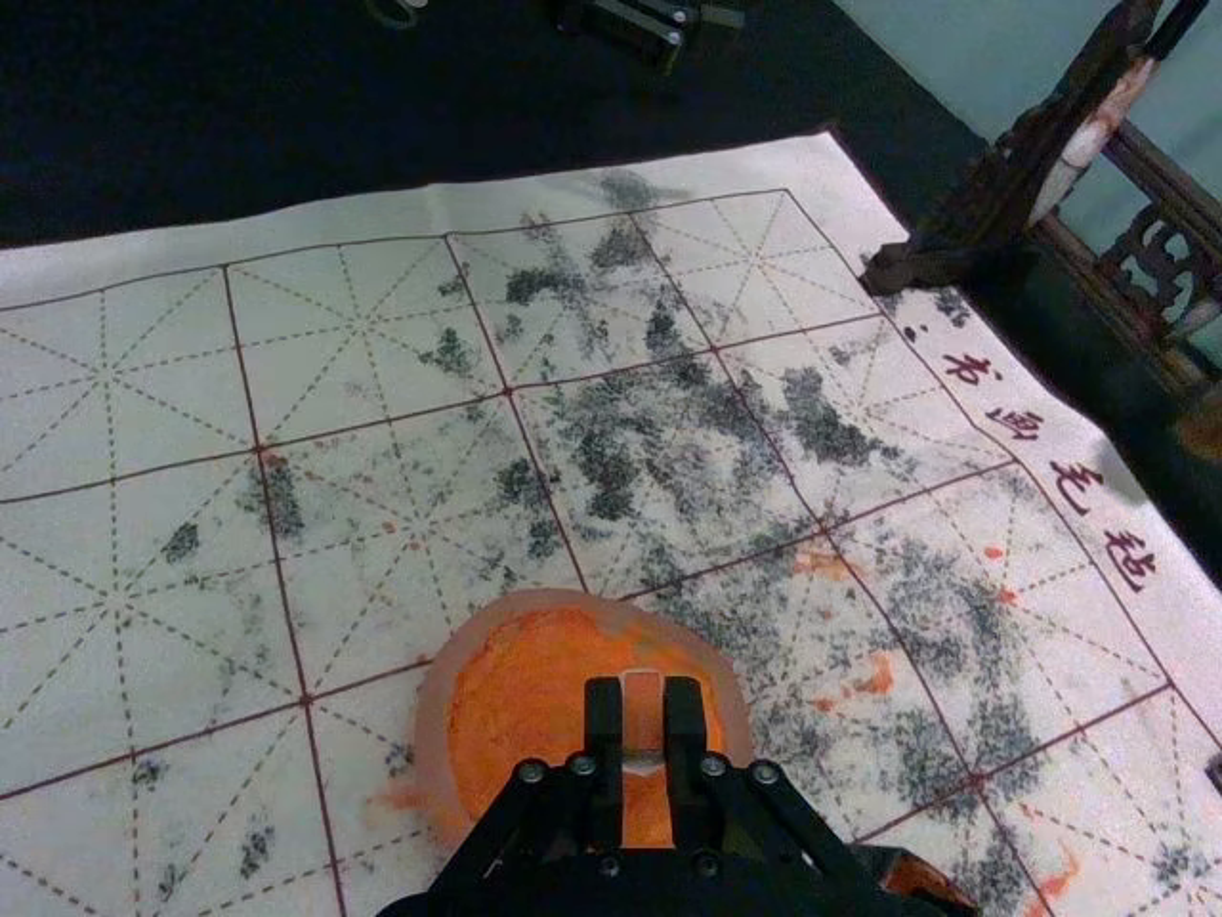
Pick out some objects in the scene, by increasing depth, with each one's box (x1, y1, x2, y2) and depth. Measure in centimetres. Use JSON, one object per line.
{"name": "orange paint dish", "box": [412, 590, 752, 846], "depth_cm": 22.1}
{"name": "white calligraphy felt mat", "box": [0, 134, 1222, 917], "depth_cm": 27.6}
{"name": "dark wooden brush rack", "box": [863, 0, 1222, 460], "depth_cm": 29.2}

